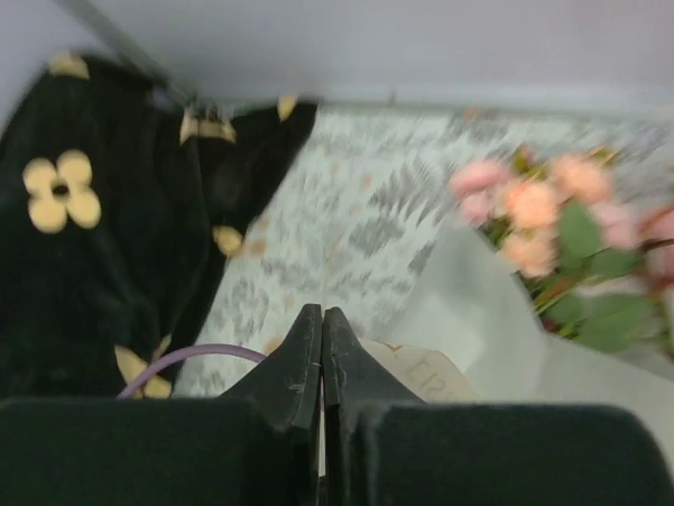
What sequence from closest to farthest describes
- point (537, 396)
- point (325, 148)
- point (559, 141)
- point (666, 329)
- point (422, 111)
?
point (666, 329) → point (537, 396) → point (559, 141) → point (422, 111) → point (325, 148)

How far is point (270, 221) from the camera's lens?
71.5 cm

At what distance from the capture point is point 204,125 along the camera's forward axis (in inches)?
27.15

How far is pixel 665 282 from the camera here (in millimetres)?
426

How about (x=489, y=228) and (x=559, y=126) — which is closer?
(x=489, y=228)

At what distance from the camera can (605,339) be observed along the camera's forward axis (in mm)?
441

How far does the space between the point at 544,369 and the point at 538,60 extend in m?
0.337

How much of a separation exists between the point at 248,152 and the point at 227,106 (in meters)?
0.181

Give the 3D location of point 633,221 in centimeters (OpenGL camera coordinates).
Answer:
(26.5, 2.8, -43.7)

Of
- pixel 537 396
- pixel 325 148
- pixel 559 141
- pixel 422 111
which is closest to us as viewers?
pixel 537 396

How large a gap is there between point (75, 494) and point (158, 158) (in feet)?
2.206

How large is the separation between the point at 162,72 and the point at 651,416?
87.1 centimetres

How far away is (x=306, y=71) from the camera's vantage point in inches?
28.33

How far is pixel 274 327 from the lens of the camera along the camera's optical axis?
0.645 meters

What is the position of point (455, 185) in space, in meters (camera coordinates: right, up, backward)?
(0.136, 0.077, -0.560)

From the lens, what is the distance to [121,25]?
2.532 feet

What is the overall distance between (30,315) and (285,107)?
473 millimetres

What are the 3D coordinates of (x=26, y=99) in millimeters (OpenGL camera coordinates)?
(-451, 223, -687)

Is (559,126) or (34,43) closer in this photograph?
(559,126)

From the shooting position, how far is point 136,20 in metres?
0.746

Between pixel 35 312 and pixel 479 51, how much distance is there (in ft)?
1.998

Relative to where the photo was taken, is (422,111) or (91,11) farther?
(91,11)

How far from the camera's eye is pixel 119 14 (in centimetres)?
74.4
